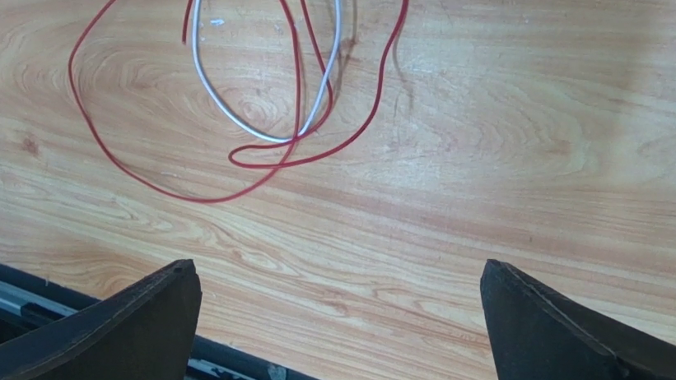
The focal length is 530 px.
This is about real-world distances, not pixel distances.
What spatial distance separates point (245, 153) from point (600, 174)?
0.184 m

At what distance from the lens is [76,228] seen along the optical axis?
39.5 cm

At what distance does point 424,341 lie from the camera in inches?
11.48

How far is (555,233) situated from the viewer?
0.795 feet

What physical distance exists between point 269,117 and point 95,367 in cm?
21.5

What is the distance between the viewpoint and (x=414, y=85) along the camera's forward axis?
0.251m

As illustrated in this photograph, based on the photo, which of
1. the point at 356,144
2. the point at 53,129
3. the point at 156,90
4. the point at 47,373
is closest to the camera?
the point at 47,373

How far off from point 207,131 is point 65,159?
133 mm

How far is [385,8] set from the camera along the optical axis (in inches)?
9.69

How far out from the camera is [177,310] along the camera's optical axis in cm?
12.9

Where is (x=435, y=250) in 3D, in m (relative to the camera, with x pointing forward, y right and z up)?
(0.272, 0.050, -0.031)

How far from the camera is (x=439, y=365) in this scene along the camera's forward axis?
29.2cm

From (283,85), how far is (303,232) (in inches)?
3.26

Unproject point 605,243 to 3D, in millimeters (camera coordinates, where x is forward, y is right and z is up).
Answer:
(234, 119, -24)

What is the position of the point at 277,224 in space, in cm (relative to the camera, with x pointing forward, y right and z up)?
(31.1, -3.5, -2.0)

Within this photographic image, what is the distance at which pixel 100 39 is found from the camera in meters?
0.328

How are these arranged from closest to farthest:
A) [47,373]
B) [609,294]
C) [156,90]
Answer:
[47,373]
[609,294]
[156,90]

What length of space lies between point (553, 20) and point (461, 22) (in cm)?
3.8

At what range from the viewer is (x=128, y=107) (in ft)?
1.098

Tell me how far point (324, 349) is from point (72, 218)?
0.217m

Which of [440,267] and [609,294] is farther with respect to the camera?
[440,267]

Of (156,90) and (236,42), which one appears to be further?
(156,90)
